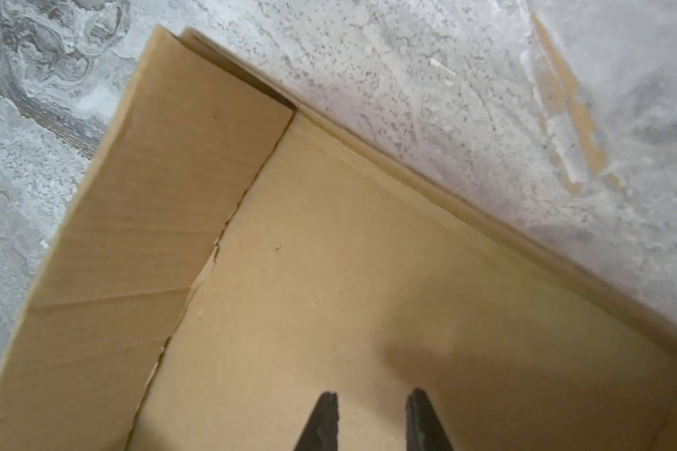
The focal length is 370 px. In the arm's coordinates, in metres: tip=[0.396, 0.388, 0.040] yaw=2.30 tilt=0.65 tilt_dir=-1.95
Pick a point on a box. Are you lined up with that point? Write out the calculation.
Box: pixel (259, 271)
Going straight down, the gripper lands at: (395, 390)
Error right in the picture ≈ -0.048 m
Error up in the picture ≈ 0.032 m
Picture right, in the arm's axes = (cos(yaw), sin(yaw)) = (cos(2.30), sin(2.30)) = (-0.666, 0.746)
Picture up, in the arm's axes = (-sin(yaw), cos(yaw)) = (-0.746, -0.666)
Move = error right · picture right + error up · picture up = -0.048 · (-0.666, 0.746) + 0.032 · (-0.746, -0.666) = (0.008, -0.057) m
New position = tip + move = (0.396, 0.388) + (0.008, -0.057) = (0.404, 0.331) m
Length of the move = √(0.008² + (-0.057)²) = 0.058 m
Lined up (within 0.02 m)? 0.058 ≥ 0.02, so no
